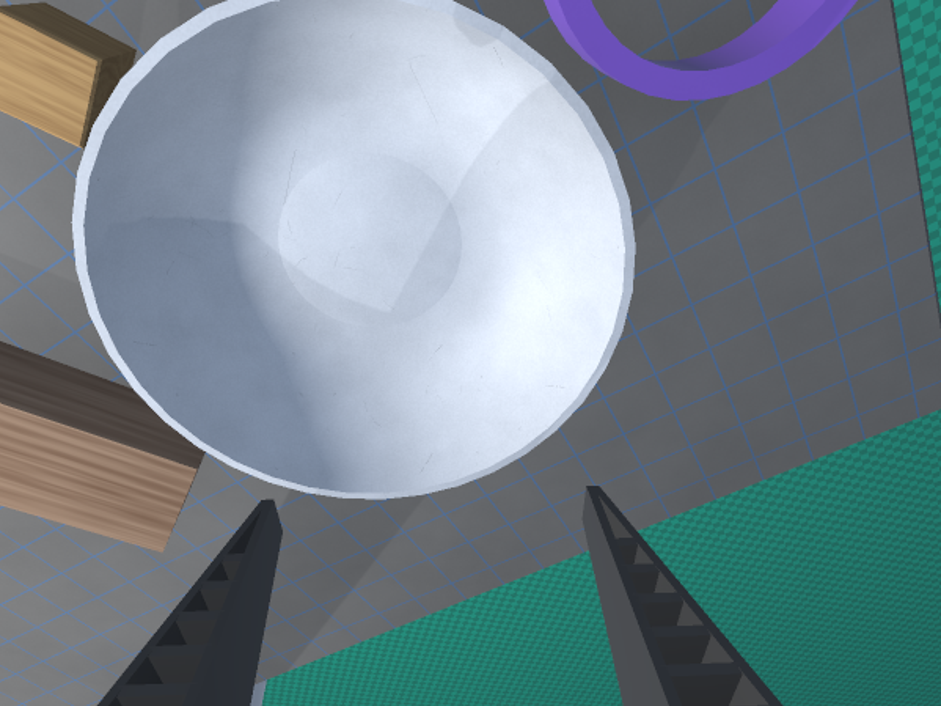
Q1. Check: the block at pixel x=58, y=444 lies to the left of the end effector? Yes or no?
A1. Yes.

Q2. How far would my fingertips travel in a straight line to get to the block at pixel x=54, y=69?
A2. 15.5 cm.

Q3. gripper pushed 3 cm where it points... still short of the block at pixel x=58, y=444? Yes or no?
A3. Yes.

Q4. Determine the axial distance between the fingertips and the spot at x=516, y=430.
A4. 7.3 cm.

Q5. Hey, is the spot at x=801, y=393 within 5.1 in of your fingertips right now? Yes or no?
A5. No.

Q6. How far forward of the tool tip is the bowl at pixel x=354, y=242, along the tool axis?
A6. 10.9 cm.

